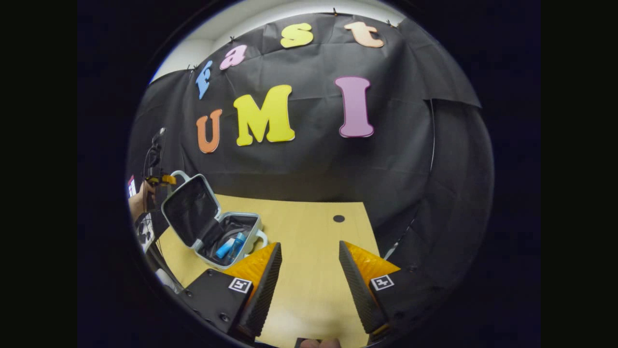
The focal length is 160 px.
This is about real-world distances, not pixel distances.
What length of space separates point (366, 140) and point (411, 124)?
259 mm

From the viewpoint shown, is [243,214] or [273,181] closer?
[243,214]

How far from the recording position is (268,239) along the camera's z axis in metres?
0.610

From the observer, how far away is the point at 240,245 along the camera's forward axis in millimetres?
501

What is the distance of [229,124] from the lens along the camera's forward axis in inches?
30.04

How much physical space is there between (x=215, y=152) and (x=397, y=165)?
103.4cm

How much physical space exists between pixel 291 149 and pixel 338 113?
303 mm

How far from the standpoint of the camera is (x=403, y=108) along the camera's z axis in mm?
565

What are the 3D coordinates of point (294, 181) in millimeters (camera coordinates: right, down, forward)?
(-62, -46, 845)

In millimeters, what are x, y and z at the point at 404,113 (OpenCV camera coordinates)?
(468, -407, 576)

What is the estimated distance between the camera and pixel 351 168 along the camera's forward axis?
0.754 m

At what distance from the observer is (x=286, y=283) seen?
412mm

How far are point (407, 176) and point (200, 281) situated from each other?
0.880 meters

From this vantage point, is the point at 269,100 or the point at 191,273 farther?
the point at 269,100

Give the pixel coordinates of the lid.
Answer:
(189, 211)

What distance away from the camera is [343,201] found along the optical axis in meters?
0.842

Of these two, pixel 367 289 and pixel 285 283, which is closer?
pixel 367 289

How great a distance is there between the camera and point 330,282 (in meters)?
0.406
